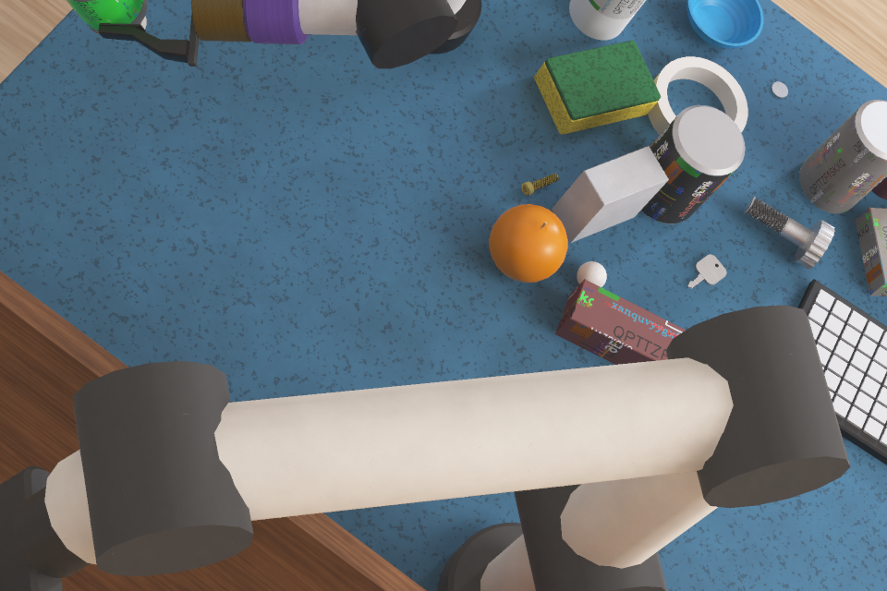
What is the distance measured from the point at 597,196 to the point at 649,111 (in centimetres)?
18.4

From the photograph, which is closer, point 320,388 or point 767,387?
point 767,387

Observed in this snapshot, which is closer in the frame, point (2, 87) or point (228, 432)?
point (228, 432)

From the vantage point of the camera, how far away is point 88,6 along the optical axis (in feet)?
5.500

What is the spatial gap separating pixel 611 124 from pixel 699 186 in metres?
0.141

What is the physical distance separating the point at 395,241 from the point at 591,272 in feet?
0.604

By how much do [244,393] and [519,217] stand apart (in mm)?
301

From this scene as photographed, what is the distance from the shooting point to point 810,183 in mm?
2119

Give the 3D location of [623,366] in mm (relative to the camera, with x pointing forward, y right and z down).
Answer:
(1419, 119, 47)

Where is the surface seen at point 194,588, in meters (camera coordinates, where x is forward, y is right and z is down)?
(1.732, -0.201, 0.236)

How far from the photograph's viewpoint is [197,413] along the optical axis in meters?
1.327

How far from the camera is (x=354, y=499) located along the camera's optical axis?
135.9 centimetres

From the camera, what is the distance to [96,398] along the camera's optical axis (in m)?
1.331

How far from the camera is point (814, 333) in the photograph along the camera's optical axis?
2051 mm

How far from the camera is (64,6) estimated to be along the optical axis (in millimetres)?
2988

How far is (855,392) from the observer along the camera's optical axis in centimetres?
203.8

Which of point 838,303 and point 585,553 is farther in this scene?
point 838,303
